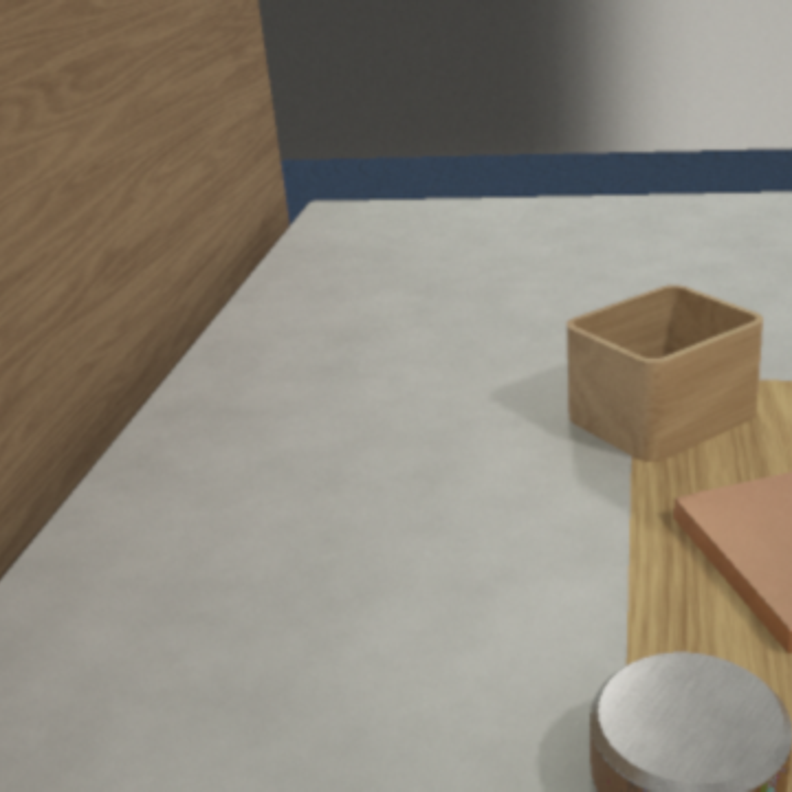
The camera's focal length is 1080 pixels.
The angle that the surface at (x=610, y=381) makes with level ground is 90°.
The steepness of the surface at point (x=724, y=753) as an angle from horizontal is 0°.
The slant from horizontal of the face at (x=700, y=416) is 90°.
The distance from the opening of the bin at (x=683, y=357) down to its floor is 68 millimeters.
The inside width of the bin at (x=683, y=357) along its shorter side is 83 millimeters.
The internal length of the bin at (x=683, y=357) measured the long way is 102 millimeters.
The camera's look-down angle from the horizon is 27°.
